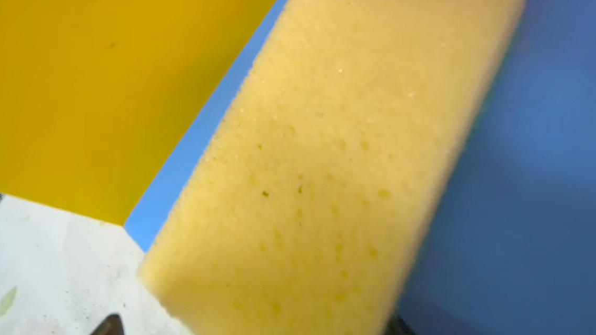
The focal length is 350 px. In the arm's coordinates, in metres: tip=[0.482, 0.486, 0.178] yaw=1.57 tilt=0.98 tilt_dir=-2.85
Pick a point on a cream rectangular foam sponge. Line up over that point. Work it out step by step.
Cream rectangular foam sponge: pixel (279, 260)
Where the gripper would land: (246, 333)
Error right in the image ≈ 0.010 m
Error up in the image ≈ 0.017 m
Image right, in the arm's axes = (cos(yaw), sin(yaw)) = (cos(1.57), sin(1.57)) = (0.001, 1.000)
Image up, in the arm's axes = (-sin(yaw), cos(yaw)) = (-1.000, 0.001)
Move = error right × image right + error up × image up = 0.010 × (0.001, 1.000) + 0.017 × (-1.000, 0.001) = (-0.017, 0.010) m
New position = tip + move = (0.482, 0.486) + (-0.017, 0.010) = (0.465, 0.496) m
Distance to move = √((-0.017)² + 0.010²) = 0.01972 m
Lined up to begin with (within 0.02 m)? 0.01972 < 0.02, so yes
